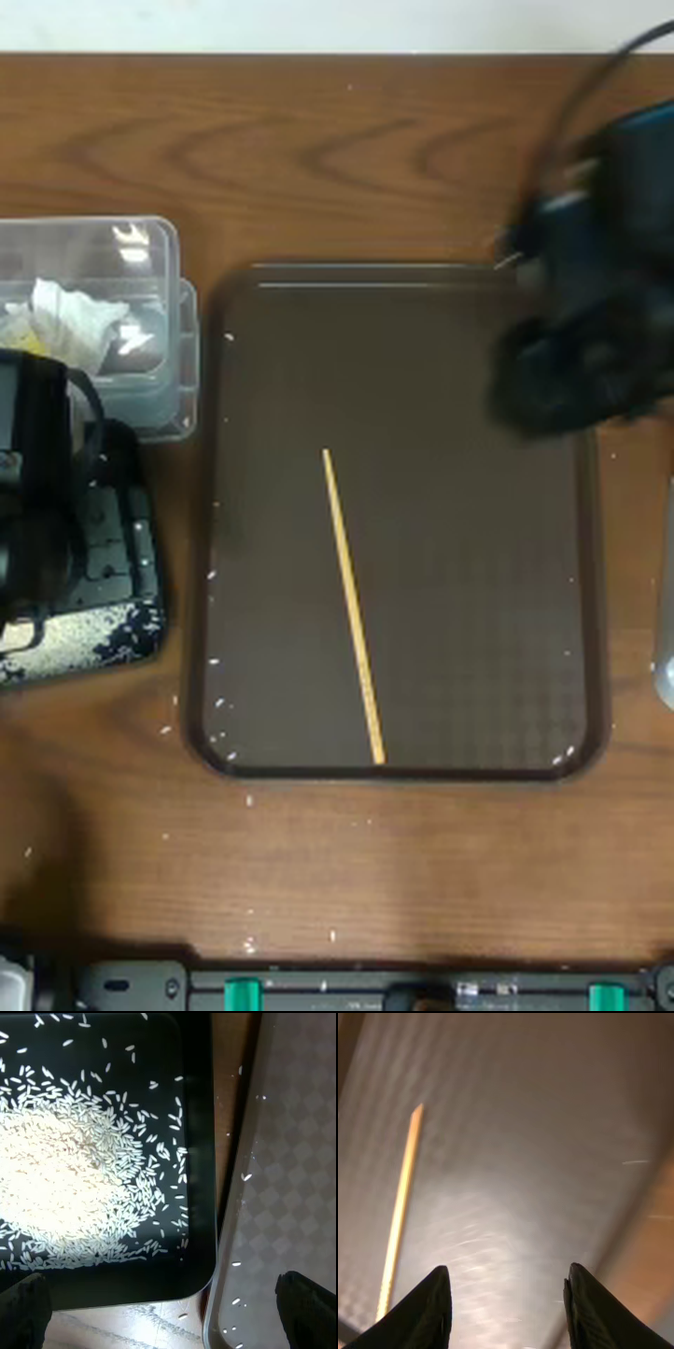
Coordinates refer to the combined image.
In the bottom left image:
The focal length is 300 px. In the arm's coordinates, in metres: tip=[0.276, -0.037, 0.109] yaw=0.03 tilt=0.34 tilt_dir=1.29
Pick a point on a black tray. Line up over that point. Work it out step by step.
Black tray: pixel (192, 1125)
Going straight down, the gripper lands at: (142, 1207)
Error right in the picture ≈ 0.033 m
Error up in the picture ≈ 0.056 m
Picture right, in the arm's axes = (cos(yaw), sin(yaw)) = (cos(0.03), sin(0.03)) = (1.000, 0.030)
Picture up, in the arm's axes = (-sin(yaw), cos(yaw)) = (-0.030, 1.000)
Move = error right × picture right + error up × picture up = 0.033 × (1.000, 0.030) + 0.056 × (-0.030, 1.000) = (0.031, 0.057) m
New position = tip + move = (0.276, -0.037) + (0.031, 0.057) = (0.307, 0.020) m
Length of the move = √(0.031² + 0.057²) = 0.065 m
Lined up before the move (within 0.02 m)? 0.065 ≥ 0.02, so no
